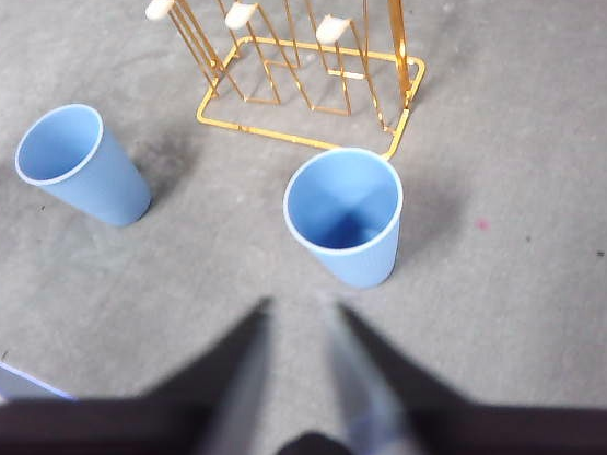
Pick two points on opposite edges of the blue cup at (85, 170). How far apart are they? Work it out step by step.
Actual size ≈ 7.5 cm
Endpoints: (68, 204), (107, 129)
Size in the image = √((107 - 68)² + (204 - 129)²) = 85 px
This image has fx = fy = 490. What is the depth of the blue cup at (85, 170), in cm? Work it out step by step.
Distance from the camera = focal length × actual size / size in the image = 490 × 7.5 / 85 = 43.2 cm
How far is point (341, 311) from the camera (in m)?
0.121
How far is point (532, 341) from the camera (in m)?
0.370
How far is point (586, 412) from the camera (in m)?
0.059
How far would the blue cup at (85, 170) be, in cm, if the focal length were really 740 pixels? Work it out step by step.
Distance from the camera = focal length × actual size / size in the image = 740 × 7.5 / 85 = 65.3 cm
